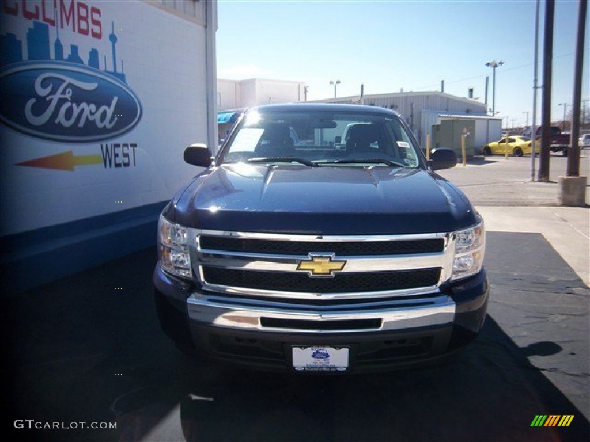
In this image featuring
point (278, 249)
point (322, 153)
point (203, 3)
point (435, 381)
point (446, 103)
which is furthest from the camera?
point (446, 103)

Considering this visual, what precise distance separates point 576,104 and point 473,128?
19.3m

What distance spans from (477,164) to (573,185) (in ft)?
48.3

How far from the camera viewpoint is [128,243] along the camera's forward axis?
20.6 ft

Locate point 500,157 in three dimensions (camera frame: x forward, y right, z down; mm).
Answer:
(32094, 13445, -4118)

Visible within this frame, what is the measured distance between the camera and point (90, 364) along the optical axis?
136 inches

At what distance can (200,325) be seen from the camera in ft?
8.64

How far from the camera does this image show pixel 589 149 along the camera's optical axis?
35.4m

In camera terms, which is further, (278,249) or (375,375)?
(375,375)

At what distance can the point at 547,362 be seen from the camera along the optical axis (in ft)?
11.6

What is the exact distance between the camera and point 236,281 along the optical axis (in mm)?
2697

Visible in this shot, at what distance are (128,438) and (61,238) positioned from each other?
11.1ft

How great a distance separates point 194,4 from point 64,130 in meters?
3.82

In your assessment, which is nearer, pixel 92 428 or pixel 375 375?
pixel 92 428

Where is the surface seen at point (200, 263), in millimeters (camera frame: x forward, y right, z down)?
(2707, -519, 236)

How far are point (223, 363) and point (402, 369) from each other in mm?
974

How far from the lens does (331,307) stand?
103 inches

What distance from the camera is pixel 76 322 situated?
13.7ft

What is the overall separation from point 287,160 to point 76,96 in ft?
10.3

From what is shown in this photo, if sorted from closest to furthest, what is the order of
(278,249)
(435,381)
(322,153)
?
1. (278,249)
2. (435,381)
3. (322,153)

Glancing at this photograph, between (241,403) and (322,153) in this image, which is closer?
(241,403)

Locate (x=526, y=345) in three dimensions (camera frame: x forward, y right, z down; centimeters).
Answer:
(383, 181, 97)

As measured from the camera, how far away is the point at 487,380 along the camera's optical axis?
327 centimetres
